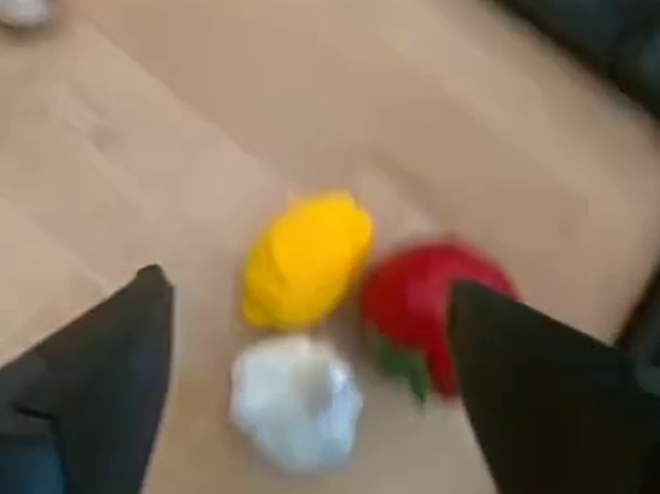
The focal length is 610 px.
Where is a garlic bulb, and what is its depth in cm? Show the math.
Position in the image: (296, 399)
Endpoints: (296, 335), (296, 470)
Span in the image = 470 - 335 = 135 px
True span: about 5.3 cm
Depth = focal length * true span / span in the image = 610 * 5.3 / 135 = 23.9 cm
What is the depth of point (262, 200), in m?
0.300
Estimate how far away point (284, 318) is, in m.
0.256
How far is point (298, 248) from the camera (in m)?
0.255
